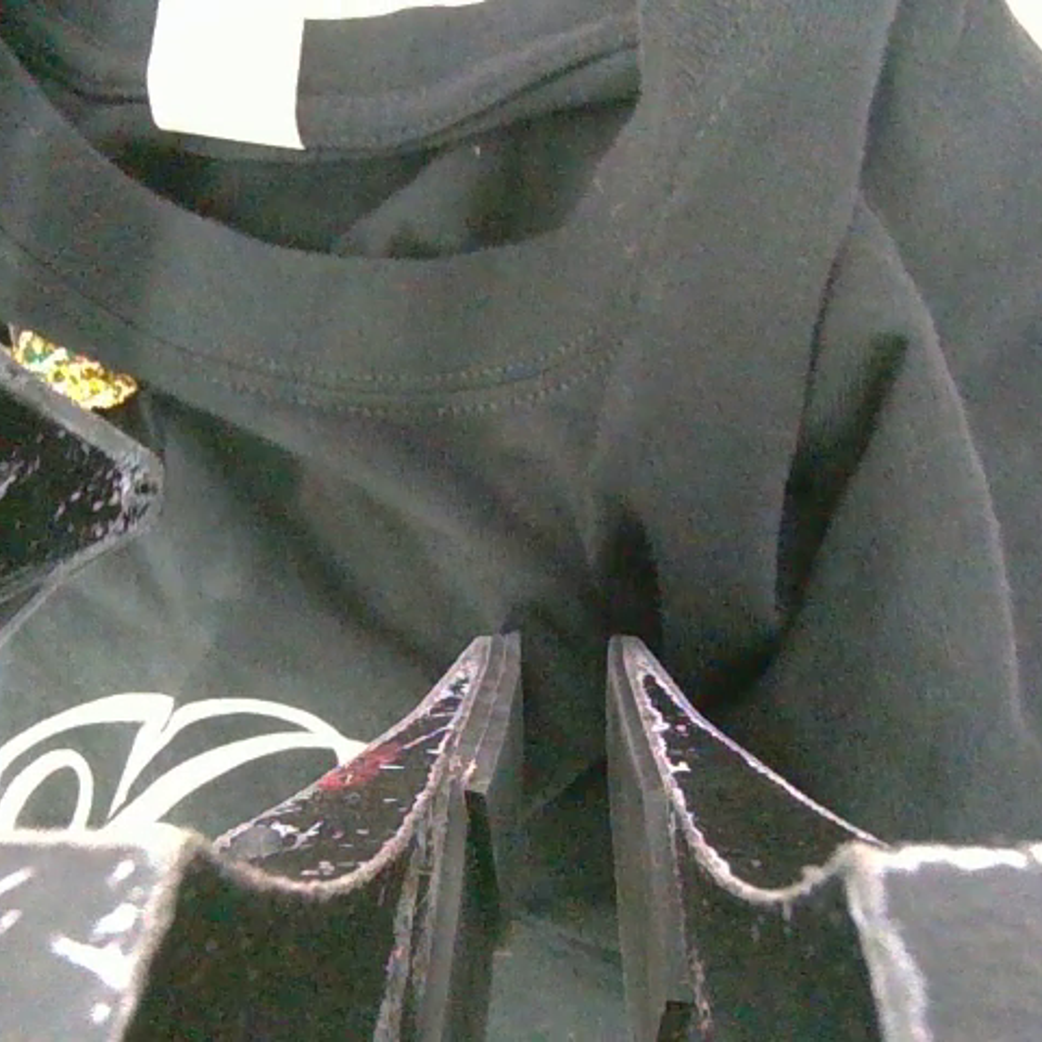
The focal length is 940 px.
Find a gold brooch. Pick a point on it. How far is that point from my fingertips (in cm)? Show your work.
Where the fingertips would meet: pixel (559, 657), depth ≈ 14.9 cm
Gold brooch: pixel (113, 389), depth ≈ 17.8 cm
Ahead = object depth − fingertip depth = 17.8 − 14.9 = 2.9 cm
Right of the fingertips ≈ -8.6 cm
Down from the fingertips ≈ -4.7 cm
Straight-line distance = √(ahead² + right² + down²) = √(2.9² + (-8.6)² + (-4.7)²) = 10.2 cm
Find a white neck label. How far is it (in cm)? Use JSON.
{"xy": [202, 59], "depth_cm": 17.1}
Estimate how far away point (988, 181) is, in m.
0.151
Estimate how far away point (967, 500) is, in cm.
13.9
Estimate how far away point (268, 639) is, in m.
0.174
